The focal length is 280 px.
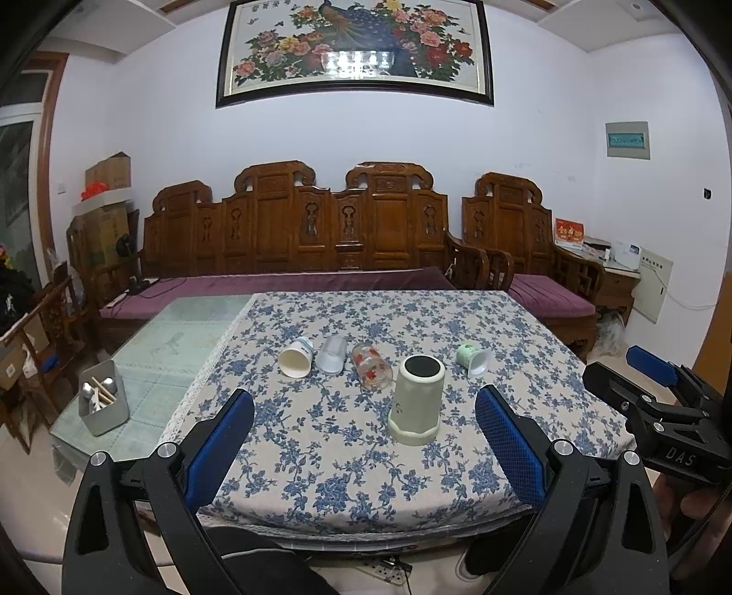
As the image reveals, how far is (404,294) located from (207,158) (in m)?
1.576

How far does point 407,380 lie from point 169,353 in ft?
2.162

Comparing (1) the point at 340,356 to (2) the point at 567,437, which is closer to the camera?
(2) the point at 567,437

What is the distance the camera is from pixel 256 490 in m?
0.331

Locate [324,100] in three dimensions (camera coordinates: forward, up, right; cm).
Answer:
(134.9, 127.6, -24.9)

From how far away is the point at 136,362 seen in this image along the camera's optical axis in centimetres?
58.7

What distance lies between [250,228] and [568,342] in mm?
1969

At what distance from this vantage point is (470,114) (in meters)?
1.384

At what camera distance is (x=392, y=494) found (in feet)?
1.114

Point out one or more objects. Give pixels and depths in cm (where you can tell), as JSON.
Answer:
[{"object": "small green-white cup", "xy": [474, 359], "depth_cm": 57.3}, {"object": "clear plastic cup", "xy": [332, 354]}, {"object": "table", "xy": [320, 472], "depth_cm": 37.4}, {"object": "tall pale green cup", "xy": [417, 399], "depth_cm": 38.7}, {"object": "white paper cup", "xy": [296, 363], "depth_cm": 57.8}]

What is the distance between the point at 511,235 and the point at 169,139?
8.067 ft

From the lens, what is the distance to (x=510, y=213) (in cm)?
158.9

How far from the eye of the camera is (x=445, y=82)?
1287 millimetres

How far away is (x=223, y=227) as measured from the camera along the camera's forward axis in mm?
1576

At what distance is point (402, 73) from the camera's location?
1272mm

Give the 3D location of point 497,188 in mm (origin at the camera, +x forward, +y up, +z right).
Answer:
(1544, 785, 846)

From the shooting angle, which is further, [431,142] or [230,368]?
[431,142]

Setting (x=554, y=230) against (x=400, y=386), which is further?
(x=554, y=230)
